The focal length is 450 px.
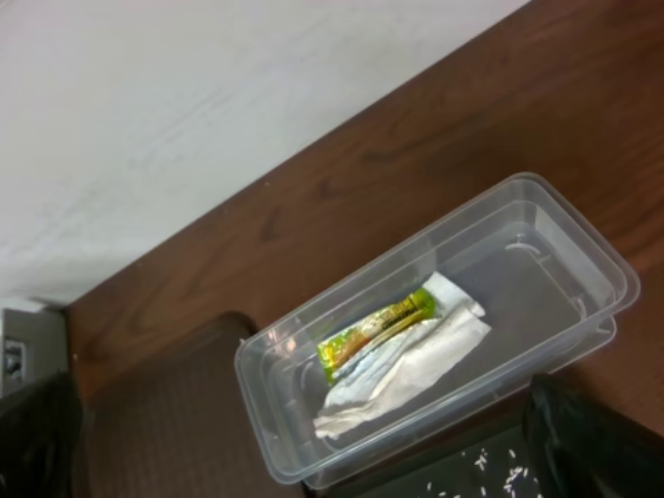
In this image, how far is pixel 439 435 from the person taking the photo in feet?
1.385

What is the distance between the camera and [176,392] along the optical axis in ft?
1.806

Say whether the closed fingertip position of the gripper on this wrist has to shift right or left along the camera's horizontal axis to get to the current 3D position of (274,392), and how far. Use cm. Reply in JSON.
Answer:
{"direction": "left", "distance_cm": 5.4}

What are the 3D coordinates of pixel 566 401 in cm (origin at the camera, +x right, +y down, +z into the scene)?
(4.2, 2.8, 8.5)

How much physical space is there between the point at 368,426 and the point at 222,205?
371 mm

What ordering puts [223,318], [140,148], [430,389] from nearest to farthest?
[430,389] < [140,148] < [223,318]

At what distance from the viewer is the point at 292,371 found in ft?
1.641

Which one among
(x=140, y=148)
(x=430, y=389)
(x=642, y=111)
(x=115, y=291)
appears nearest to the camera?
(x=430, y=389)

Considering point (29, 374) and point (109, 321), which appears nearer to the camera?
point (29, 374)

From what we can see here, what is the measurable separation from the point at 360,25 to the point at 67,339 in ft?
2.016

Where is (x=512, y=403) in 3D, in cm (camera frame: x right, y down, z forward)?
(15.9, 13.7, 41.1)

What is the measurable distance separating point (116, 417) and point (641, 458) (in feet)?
2.075

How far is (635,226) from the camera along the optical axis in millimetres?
433

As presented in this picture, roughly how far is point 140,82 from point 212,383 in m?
0.355

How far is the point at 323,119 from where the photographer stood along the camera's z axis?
1.963 ft

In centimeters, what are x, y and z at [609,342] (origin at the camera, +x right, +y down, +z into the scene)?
(23.7, 8.0, 40.3)

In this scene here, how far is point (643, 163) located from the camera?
1.480ft

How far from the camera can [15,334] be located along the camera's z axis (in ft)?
1.950

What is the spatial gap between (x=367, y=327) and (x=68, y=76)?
1.302 ft

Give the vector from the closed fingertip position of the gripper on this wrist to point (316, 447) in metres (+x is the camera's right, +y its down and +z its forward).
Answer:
(-0.008, 0.161, 0.346)

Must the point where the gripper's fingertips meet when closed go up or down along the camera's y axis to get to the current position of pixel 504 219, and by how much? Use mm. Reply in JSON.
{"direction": "up", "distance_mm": 62}

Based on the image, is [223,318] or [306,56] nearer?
[306,56]

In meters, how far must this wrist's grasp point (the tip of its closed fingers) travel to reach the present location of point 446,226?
0.347

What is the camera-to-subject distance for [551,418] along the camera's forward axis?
8.9 cm

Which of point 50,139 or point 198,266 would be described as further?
point 198,266

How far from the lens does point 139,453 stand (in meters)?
0.537

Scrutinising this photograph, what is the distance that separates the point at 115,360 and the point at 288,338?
0.302 meters
